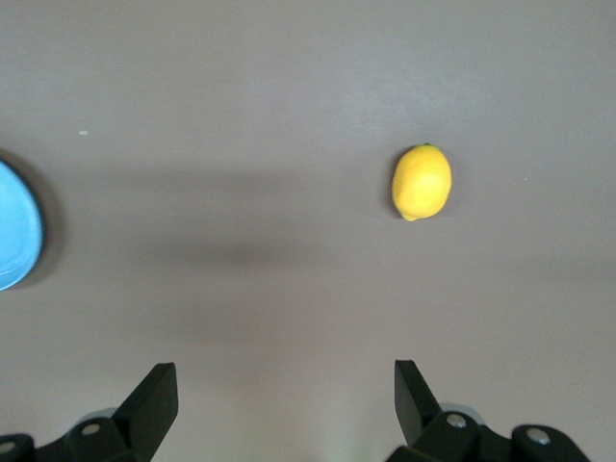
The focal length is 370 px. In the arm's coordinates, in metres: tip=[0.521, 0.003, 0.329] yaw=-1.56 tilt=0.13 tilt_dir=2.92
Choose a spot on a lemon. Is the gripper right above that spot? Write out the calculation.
Lemon: at (422, 175)
Spot straight below the gripper: (307, 216)
Error right in the picture ≈ 0.131 m
Error up in the picture ≈ 0.058 m
Picture right, in the arm's axes = (cos(yaw), sin(yaw)) = (cos(-1.56), sin(-1.56)) = (0.011, -1.000)
Picture up, in the arm's axes = (-sin(yaw), cos(yaw)) = (1.000, 0.011)
Move = error right × picture right + error up × picture up = 0.131 × (0.011, -1.000) + 0.058 × (1.000, 0.011) = (0.059, -0.130) m
New position = tip + move = (0.521, 0.003) + (0.059, -0.130) = (0.580, -0.127) m
Distance to move = √(0.059² + (-0.130)²) = 0.143 m
Lined up (within 0.02 m)? 0.143 ≥ 0.02, so no
